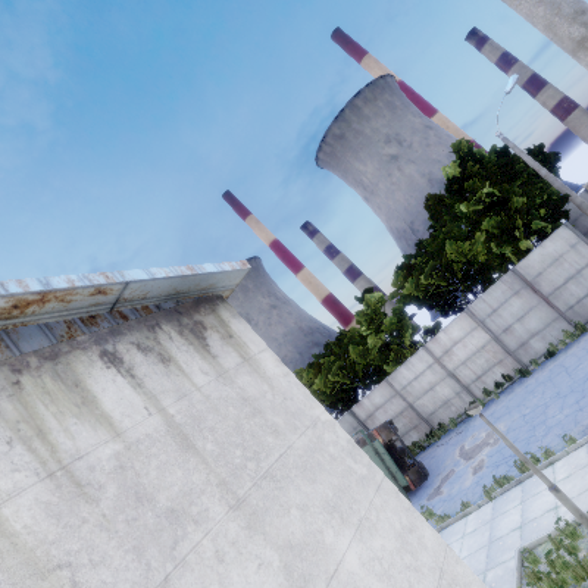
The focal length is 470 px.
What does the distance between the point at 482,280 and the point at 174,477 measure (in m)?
23.7

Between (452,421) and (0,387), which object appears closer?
(0,387)

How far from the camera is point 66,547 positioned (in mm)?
3902

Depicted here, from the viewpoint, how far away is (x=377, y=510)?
672 centimetres

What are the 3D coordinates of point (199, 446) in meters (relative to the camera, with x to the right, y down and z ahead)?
(-1.14, 1.83, 5.54)

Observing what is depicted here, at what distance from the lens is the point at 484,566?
11.2 metres

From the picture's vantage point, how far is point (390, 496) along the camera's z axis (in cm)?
715

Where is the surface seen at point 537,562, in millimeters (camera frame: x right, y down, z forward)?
(4992, 5553, 9799)

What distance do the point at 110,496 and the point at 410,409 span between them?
22075 millimetres

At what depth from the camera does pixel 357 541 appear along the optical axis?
606cm

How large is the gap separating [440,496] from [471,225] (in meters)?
15.4

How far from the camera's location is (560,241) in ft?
67.1

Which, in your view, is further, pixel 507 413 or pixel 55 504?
pixel 507 413

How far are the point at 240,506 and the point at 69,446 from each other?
1998 millimetres

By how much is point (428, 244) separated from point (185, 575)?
25475 mm

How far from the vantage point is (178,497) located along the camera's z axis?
16.1ft

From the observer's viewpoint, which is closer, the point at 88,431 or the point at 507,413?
the point at 88,431

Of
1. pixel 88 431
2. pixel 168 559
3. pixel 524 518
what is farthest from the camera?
pixel 524 518

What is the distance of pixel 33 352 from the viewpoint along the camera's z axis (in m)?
5.03

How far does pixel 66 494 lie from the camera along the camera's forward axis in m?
4.20

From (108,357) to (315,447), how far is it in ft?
10.5

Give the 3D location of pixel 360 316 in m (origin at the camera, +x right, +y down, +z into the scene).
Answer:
(3.67, 1.32, 26.42)

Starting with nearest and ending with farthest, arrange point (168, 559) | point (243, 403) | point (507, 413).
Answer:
point (168, 559) → point (243, 403) → point (507, 413)
